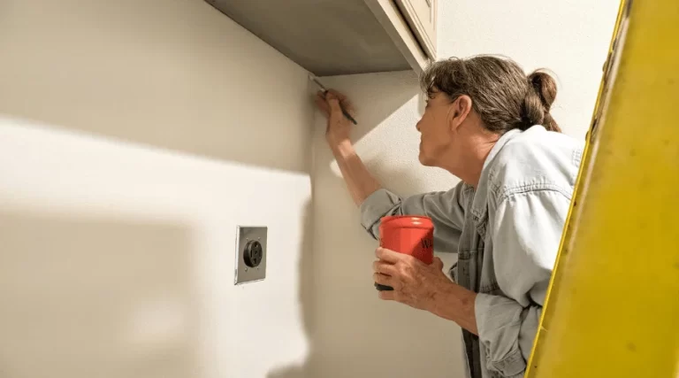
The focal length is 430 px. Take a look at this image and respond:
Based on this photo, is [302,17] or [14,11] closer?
[14,11]

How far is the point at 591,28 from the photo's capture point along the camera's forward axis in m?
0.96

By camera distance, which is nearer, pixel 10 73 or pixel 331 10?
pixel 10 73

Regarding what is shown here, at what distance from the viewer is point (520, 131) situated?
801 mm

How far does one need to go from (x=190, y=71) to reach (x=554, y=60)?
0.79 metres

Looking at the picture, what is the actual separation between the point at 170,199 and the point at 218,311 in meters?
0.23

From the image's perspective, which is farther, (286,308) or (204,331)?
(286,308)

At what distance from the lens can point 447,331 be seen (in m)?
0.98

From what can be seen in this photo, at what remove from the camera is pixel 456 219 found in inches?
36.9

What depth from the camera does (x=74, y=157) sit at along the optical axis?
488mm

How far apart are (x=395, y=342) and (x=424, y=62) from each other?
651 millimetres

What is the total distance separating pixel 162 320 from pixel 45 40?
38cm

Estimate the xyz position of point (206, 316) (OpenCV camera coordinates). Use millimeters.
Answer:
(-221, 211, 714)

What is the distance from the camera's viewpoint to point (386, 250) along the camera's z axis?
2.35 ft

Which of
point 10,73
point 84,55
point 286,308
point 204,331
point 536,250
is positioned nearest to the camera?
point 10,73

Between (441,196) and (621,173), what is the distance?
769mm

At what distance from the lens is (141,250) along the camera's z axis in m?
0.58

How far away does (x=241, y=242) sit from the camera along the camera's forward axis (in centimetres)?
81

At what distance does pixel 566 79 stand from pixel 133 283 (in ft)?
3.11

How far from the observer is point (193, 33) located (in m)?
0.70

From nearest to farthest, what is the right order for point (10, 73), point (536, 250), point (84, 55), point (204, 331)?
point (10, 73) < point (84, 55) < point (536, 250) < point (204, 331)

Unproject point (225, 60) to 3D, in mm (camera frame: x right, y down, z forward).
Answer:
(-207, -233, 782)

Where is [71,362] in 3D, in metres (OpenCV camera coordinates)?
(-0.30, 0.19, 0.47)
